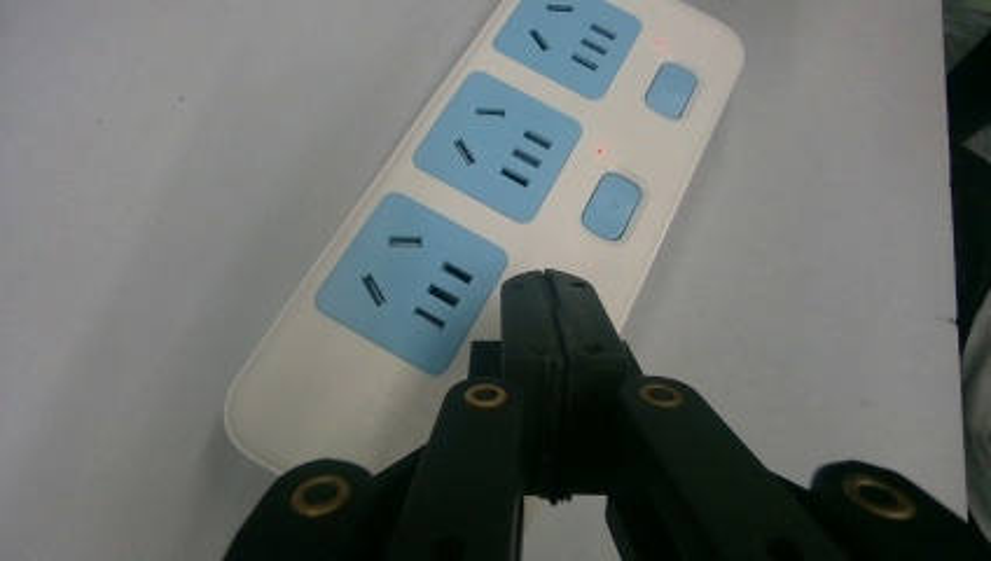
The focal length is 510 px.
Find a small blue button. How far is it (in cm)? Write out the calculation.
Location: (613, 202)
Edges: (591, 197), (631, 216)
Size in pixels = sqrt((631 - 591)**2 + (216 - 197)**2) = 44 px
Physical size ~ 1.1 cm
Depth = focal length * physical size / size in pixels = 510 * 1.1 / 44 = 12.8 cm
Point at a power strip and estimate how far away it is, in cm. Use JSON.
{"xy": [534, 176], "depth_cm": 12.9}
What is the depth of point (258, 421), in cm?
10.7
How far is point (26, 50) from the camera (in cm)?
15.7
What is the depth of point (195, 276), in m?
0.143
